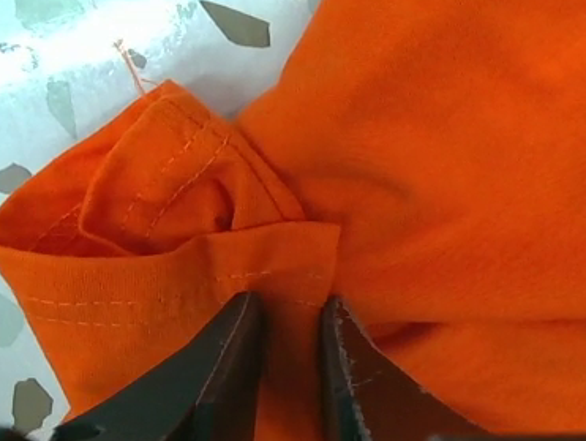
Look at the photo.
The point at 128,54 is at a depth of 15.1 centimeters.
Of the point at 5,27 and the point at 149,414, the one with the larger depth is the point at 5,27.
Measured in 3D, the distance from the point at 563,15 to the point at 128,54 is 10.1 centimeters.
